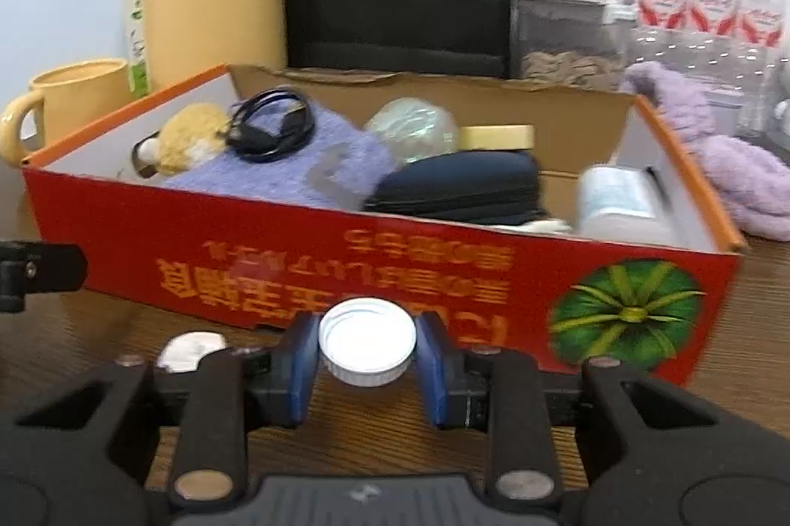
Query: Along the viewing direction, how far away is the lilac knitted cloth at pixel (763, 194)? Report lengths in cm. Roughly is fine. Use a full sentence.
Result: In camera coordinates, the lilac knitted cloth at pixel (763, 194) has a depth of 29 centimetres.
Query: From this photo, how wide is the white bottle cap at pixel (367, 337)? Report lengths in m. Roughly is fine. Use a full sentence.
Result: In reality, the white bottle cap at pixel (367, 337) is 0.02 metres wide.
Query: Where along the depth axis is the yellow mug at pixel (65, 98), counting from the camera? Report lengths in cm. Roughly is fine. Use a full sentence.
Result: The estimated depth of the yellow mug at pixel (65, 98) from the camera is 40 centimetres.
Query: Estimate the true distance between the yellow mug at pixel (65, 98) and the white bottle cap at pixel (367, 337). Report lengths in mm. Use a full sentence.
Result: A straight line from the yellow mug at pixel (65, 98) to the white bottle cap at pixel (367, 337) would be 393 millimetres long.
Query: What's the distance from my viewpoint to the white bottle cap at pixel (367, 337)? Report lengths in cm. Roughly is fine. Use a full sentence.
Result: From the viewpoint of this photo, the white bottle cap at pixel (367, 337) is 12 centimetres away.
